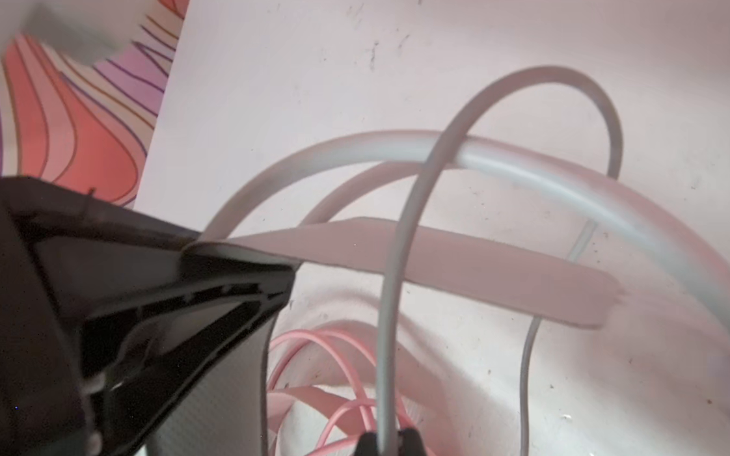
**which is nearer, the surface at (x=658, y=21) or the surface at (x=128, y=56)
Use a full sentence.**
In this photo, of the surface at (x=658, y=21) and the surface at (x=128, y=56), the one closer to the camera is the surface at (x=658, y=21).

**which is nearer, the surface at (x=126, y=146) or the surface at (x=12, y=266)
Use a full sentence.**
In this photo, of the surface at (x=126, y=146) and the surface at (x=12, y=266), the one closer to the camera is the surface at (x=12, y=266).

**which is nearer, the surface at (x=527, y=22) or the surface at (x=330, y=38)
Use a full sentence.**
In this photo, of the surface at (x=527, y=22) and the surface at (x=330, y=38), the one closer to the camera is the surface at (x=527, y=22).

